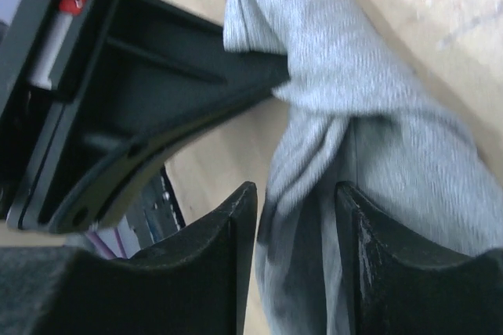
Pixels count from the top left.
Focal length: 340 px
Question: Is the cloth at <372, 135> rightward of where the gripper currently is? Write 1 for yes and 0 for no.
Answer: 1

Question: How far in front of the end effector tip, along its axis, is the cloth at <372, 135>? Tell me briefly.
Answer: Approx. 6 millimetres.

